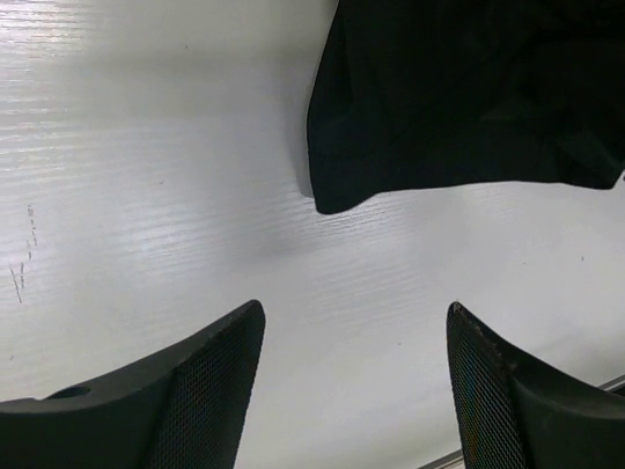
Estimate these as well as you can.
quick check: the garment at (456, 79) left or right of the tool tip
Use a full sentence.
To grasp the garment at (456, 79), the jaws have to slide right.

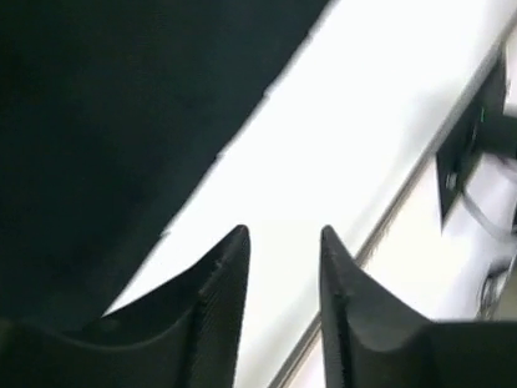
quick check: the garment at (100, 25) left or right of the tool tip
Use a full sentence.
To grasp the garment at (100, 25), the jaws have to slide left.

